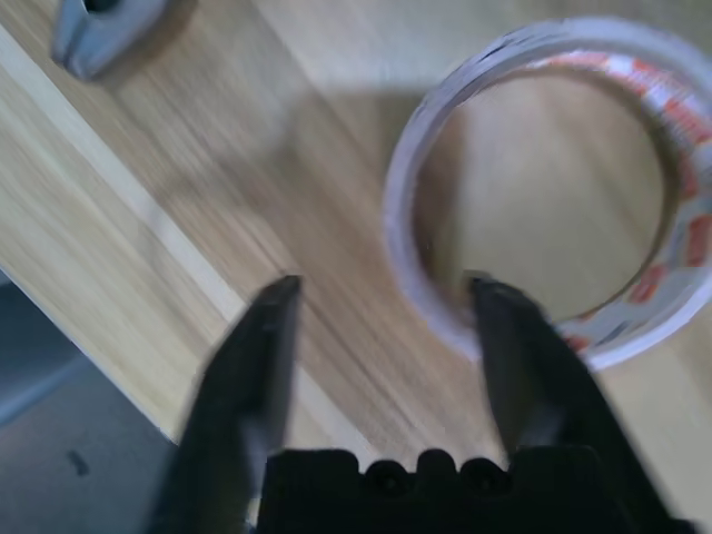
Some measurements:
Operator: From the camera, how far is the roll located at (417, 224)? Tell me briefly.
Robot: From where the picture was taken, the roll located at (417, 224) is about 12.4 centimeters away.
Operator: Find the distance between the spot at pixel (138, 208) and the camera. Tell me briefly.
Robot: In this image, the depth of the spot at pixel (138, 208) is roughly 12.6 centimeters.
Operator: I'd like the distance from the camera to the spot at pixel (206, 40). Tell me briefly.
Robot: In camera coordinates, the spot at pixel (206, 40) has a depth of 11.5 centimeters.
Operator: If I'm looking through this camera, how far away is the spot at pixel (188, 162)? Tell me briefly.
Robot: From the lens, the spot at pixel (188, 162) is about 12.3 centimeters away.
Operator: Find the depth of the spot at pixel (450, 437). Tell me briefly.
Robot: Measured from the camera, the spot at pixel (450, 437) is 13.9 centimeters away.
